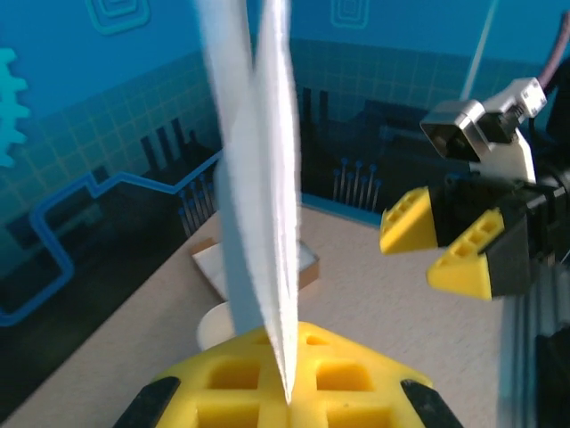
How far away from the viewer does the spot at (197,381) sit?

around 6.2 centimetres

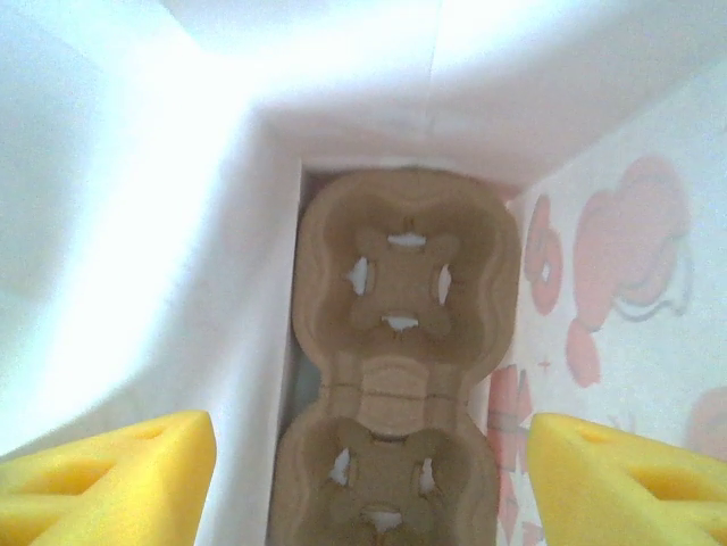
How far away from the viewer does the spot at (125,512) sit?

around 6.2 centimetres

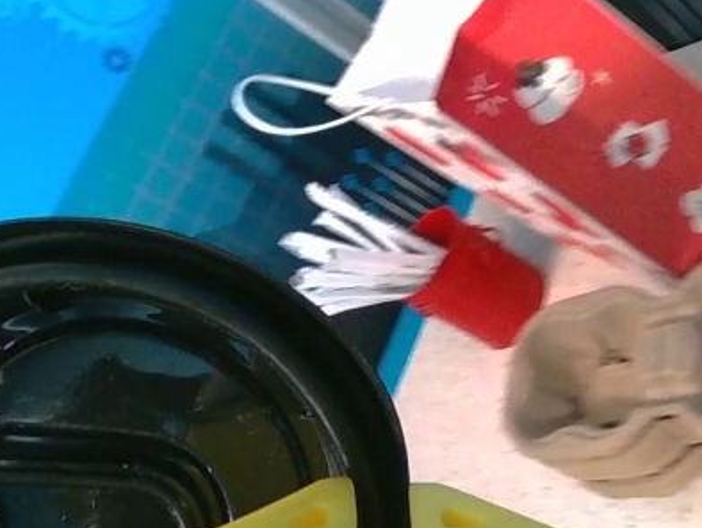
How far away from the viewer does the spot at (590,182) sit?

around 41.3 centimetres

